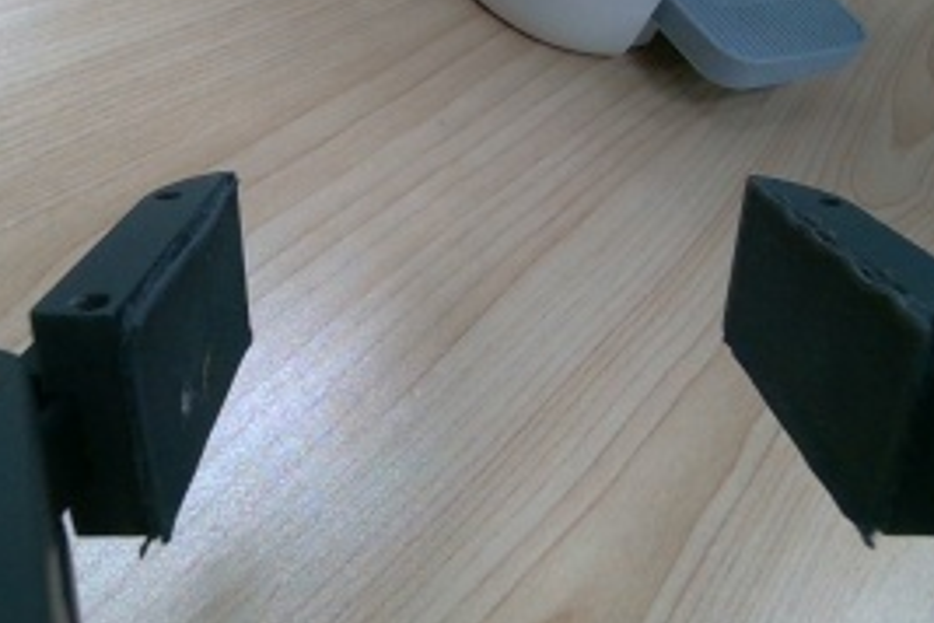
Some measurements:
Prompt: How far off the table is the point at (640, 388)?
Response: 0.000 m

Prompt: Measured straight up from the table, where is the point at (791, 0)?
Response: 0.030 m

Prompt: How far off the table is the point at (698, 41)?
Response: 0.027 m

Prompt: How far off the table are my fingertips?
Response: 0.073 m

